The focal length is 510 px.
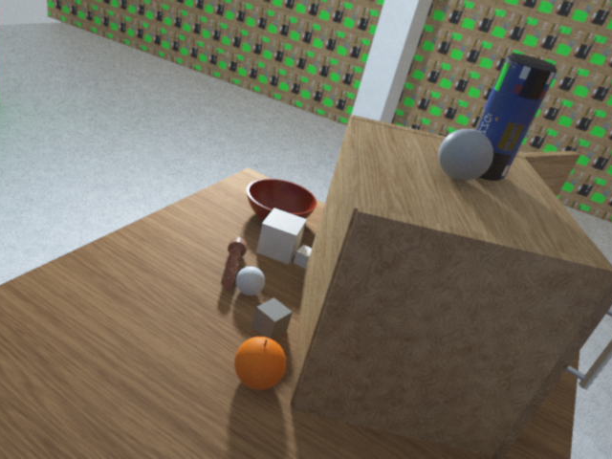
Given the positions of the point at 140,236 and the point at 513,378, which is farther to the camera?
the point at 140,236

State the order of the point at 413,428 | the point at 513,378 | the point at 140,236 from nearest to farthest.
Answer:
the point at 513,378, the point at 413,428, the point at 140,236

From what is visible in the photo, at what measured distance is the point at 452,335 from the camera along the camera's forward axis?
523 mm

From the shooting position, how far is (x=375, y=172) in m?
0.546

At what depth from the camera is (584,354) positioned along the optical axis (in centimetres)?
230.9

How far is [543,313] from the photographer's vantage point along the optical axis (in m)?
0.502

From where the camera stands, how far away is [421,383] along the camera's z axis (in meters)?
0.561

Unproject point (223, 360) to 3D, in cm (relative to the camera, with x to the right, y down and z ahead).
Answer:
(-10.5, 16.6, 63.3)

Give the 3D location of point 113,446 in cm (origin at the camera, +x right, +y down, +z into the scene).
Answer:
(-19.6, 22.0, 50.2)

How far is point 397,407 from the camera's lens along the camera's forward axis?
1.910 feet

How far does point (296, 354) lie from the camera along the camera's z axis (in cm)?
65.7

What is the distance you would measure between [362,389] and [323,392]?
0.044m

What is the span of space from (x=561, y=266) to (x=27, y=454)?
1.749ft

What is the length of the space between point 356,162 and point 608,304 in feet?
0.912

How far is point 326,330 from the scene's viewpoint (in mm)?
531

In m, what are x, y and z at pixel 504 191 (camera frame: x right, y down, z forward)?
(0.222, -0.042, 0.584)

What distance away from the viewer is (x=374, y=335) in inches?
20.88

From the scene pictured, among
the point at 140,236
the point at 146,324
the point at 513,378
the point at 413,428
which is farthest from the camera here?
the point at 140,236

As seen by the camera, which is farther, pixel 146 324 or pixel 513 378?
pixel 146 324

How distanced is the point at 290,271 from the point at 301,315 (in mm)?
128

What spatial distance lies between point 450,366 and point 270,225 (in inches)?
15.01

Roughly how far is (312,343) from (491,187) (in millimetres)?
266
